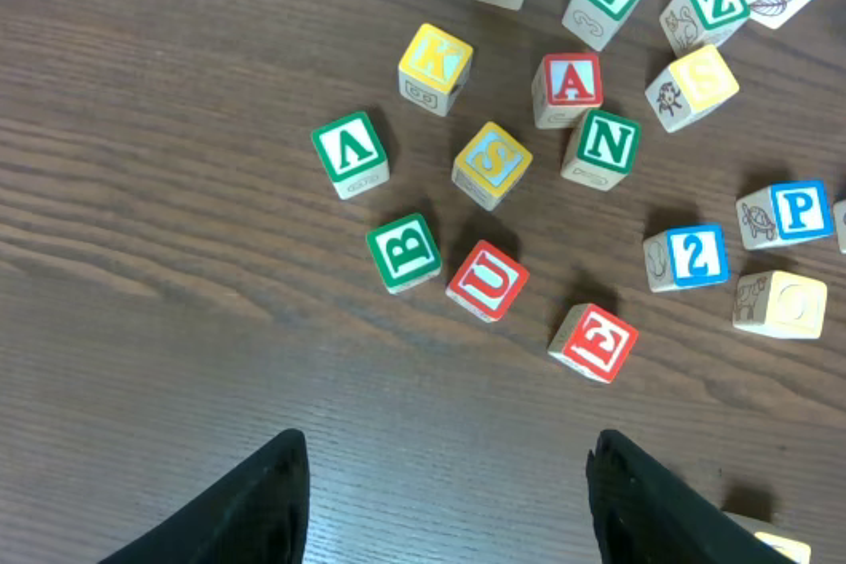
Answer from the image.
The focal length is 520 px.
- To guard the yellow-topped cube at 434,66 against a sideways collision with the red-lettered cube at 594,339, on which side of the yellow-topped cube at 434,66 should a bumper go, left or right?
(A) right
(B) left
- (A)
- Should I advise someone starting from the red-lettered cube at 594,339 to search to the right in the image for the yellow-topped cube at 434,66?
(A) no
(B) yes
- (A)
